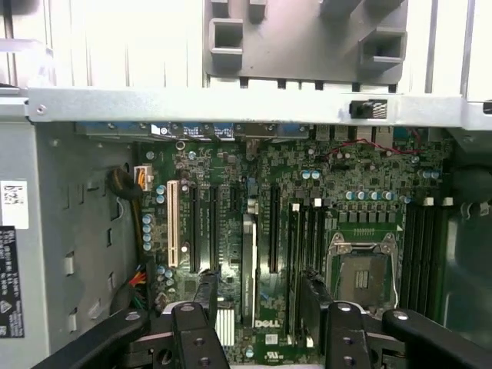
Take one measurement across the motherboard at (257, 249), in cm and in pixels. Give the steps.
Actual size ≈ 27.1 cm
Opposite edges: (152, 257), (408, 238)
Size in the image = √((408 − 152)² + (257 − 238)²) = 257 px
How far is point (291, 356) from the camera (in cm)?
33.1
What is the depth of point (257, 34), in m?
0.308
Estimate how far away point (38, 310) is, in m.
0.167
